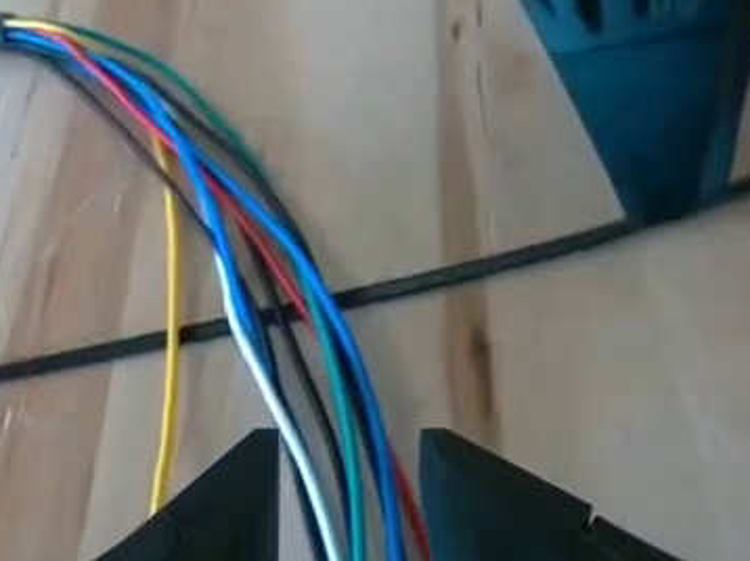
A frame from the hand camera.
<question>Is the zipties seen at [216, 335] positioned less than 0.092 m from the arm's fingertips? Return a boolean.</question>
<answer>true</answer>
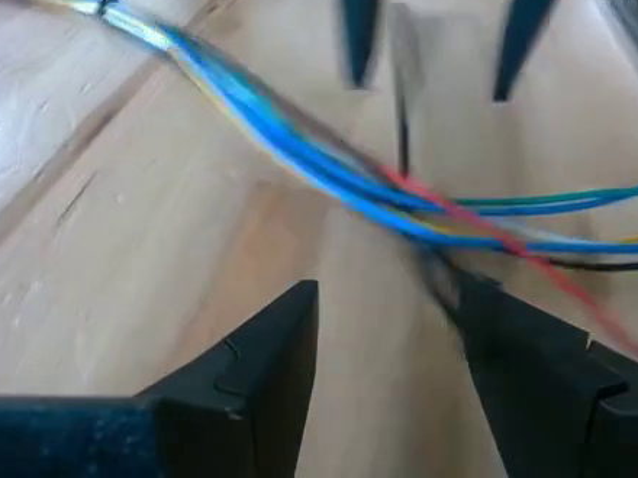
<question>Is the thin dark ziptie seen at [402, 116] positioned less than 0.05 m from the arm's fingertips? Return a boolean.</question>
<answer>false</answer>
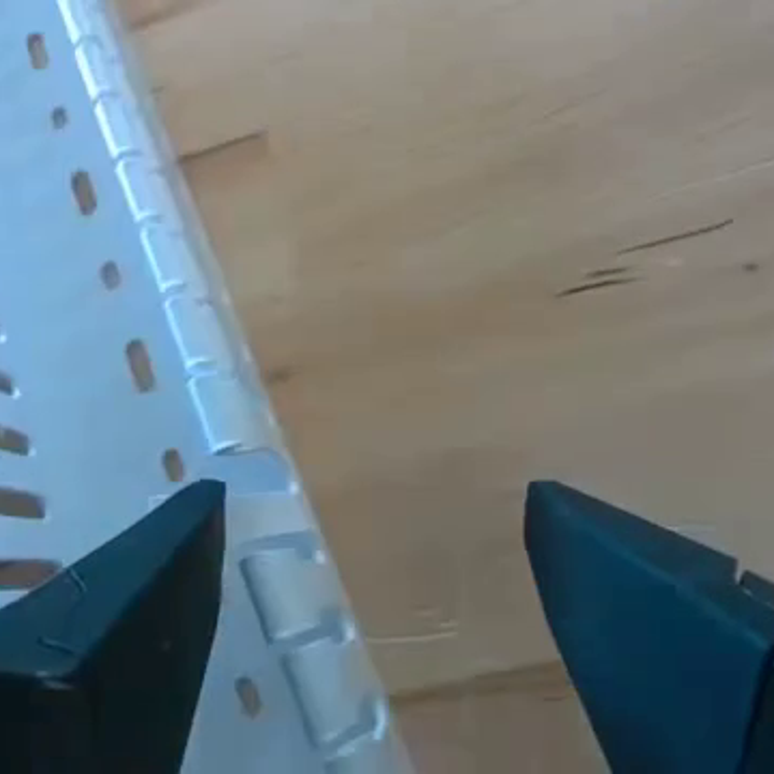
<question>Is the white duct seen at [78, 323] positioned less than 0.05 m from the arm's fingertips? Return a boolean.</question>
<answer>false</answer>
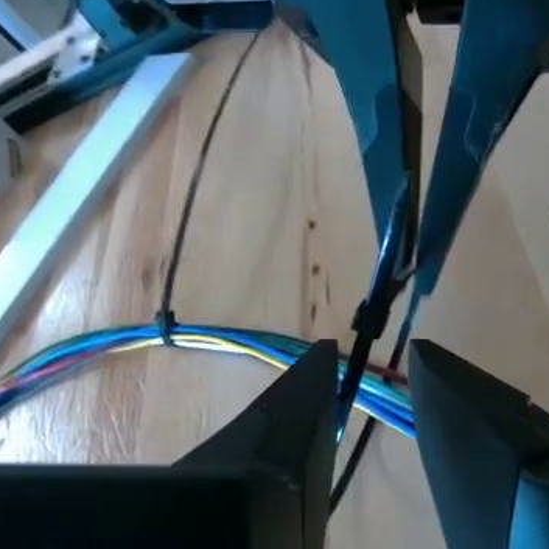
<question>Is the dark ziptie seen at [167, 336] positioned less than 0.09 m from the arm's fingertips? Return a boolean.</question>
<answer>false</answer>
